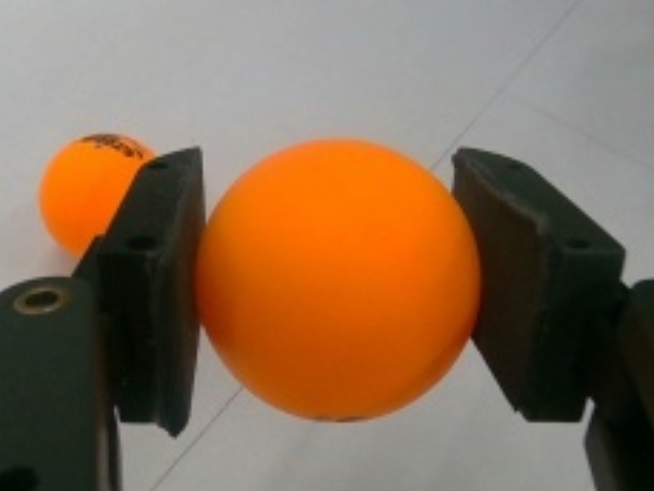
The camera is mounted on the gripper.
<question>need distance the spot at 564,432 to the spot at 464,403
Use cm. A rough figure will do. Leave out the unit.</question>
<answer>3</answer>
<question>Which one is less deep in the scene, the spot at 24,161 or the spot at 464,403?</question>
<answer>spot at 464,403</answer>
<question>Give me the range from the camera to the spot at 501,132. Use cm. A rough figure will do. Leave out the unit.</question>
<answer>25</answer>
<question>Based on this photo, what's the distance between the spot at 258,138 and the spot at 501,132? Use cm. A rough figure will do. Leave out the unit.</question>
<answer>10</answer>
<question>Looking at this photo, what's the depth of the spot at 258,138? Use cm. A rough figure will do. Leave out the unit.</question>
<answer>24</answer>
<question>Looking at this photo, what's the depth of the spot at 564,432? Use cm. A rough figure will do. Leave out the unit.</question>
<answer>18</answer>
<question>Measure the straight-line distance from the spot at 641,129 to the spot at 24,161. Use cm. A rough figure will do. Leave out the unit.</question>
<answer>24</answer>
